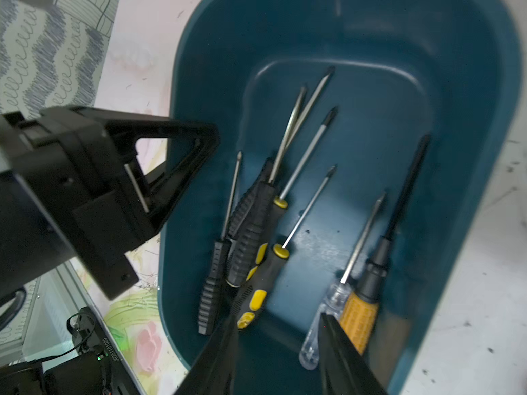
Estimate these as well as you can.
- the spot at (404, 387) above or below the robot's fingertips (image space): Below.
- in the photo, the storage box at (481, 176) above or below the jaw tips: Above.
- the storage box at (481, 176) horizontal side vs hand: Right.
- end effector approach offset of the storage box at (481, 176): 0.7 in.
